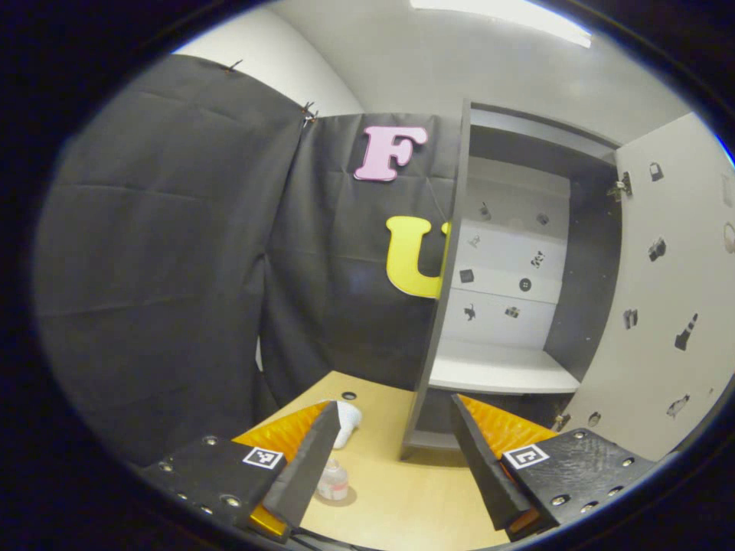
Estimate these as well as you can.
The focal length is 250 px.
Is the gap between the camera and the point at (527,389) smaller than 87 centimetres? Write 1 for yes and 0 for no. 1
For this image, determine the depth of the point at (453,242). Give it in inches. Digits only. 17.4
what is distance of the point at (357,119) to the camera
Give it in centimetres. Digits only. 112.1
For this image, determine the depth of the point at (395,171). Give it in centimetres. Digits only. 106.3
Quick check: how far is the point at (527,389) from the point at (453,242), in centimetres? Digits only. 44.6
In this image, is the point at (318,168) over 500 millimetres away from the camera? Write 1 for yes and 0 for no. 1
